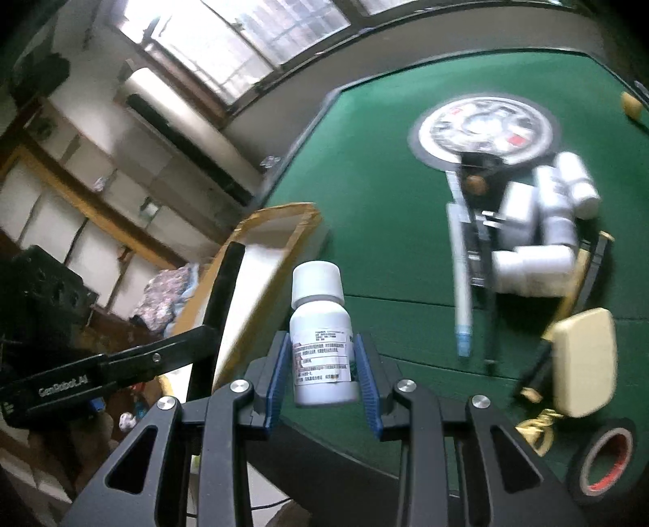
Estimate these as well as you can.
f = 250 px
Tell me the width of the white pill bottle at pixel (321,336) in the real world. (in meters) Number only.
0.03

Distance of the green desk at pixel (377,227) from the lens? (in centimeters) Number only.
27

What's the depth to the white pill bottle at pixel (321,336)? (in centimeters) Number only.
12

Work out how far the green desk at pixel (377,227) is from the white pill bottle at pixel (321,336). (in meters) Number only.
0.18

